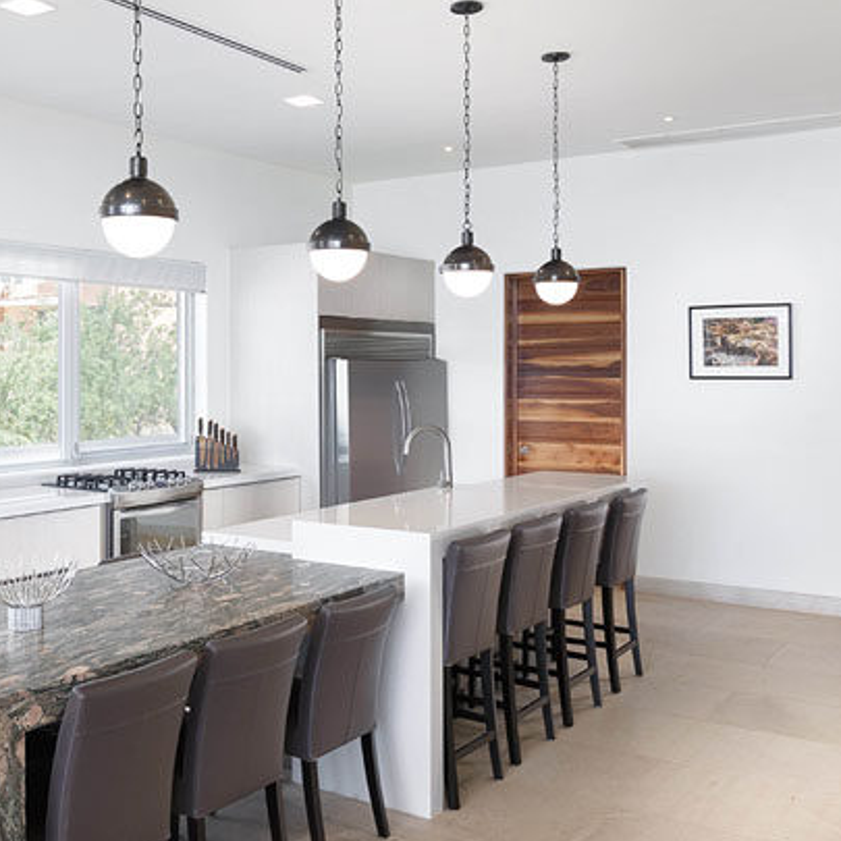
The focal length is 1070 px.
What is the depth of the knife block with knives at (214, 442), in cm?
690.2
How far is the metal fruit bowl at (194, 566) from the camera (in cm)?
360.7
